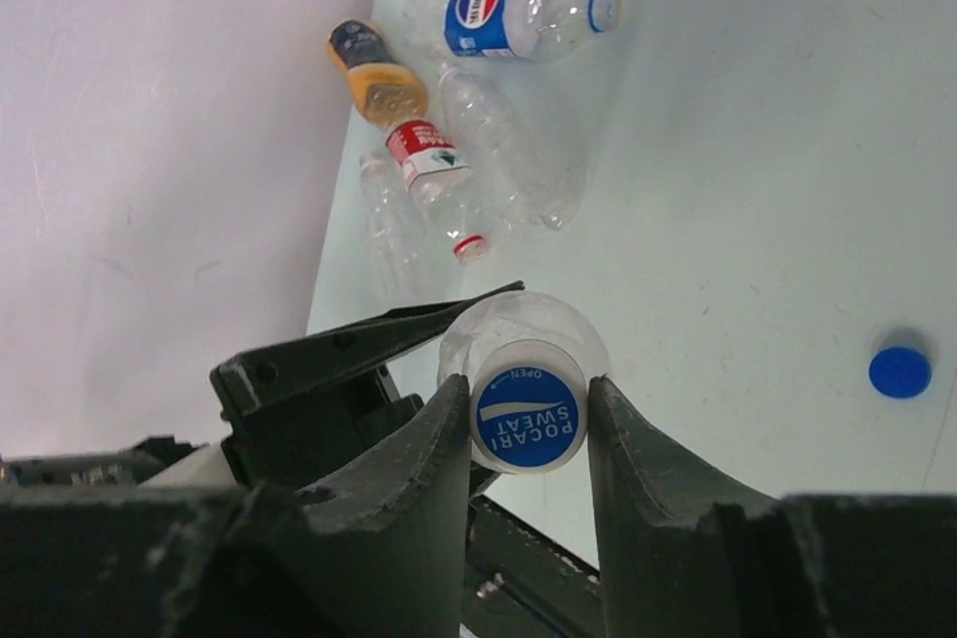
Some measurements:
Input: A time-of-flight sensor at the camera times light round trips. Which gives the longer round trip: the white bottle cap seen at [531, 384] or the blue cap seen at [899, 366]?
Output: The blue cap.
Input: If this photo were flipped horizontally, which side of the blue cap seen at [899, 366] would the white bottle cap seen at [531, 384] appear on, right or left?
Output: Right.
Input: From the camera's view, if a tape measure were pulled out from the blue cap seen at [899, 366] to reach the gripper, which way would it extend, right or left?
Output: Left.
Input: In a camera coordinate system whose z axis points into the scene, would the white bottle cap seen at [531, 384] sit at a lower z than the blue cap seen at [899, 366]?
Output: Yes.
